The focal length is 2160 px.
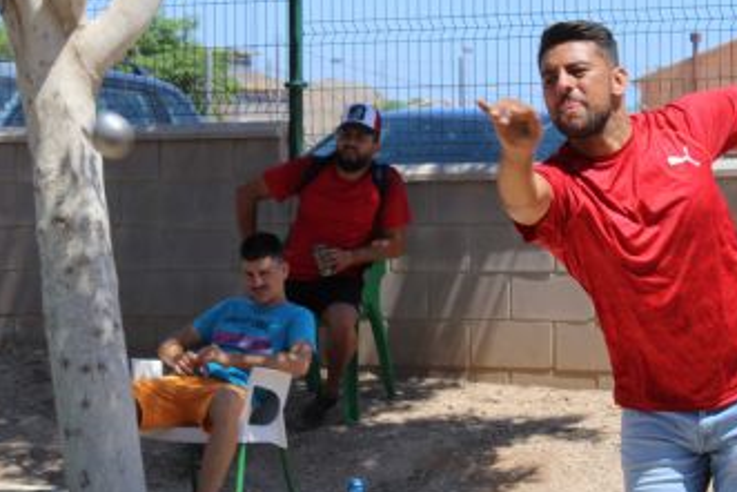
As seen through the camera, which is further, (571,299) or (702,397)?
(571,299)

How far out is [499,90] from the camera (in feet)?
39.0

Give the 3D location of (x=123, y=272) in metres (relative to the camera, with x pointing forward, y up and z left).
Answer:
(12.59, -0.16, 1.43)

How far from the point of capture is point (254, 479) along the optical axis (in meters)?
10.6

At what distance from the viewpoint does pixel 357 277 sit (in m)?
11.3

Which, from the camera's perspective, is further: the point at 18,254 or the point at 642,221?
the point at 18,254

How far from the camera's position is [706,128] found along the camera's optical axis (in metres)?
5.70

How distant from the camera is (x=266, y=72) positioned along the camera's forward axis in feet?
40.7

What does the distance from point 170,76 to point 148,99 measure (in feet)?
0.61

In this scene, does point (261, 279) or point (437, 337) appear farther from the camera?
point (437, 337)

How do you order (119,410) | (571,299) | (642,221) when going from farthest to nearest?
(571,299)
(119,410)
(642,221)

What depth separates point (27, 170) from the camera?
12.7 meters

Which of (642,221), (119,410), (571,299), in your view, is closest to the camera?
(642,221)

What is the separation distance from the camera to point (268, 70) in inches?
488

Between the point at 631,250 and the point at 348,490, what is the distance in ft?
16.5

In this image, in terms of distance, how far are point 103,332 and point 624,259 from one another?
3.65 m

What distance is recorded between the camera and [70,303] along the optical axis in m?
8.61

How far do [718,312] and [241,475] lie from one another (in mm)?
3982

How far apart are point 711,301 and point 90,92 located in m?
3.89

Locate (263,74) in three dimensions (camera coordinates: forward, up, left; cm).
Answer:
(1245, 99, 60)

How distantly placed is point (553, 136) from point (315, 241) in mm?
1724

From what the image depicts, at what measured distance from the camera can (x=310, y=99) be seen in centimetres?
1232

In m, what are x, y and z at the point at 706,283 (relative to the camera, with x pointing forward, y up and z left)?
(5.46, -0.10, -0.86)
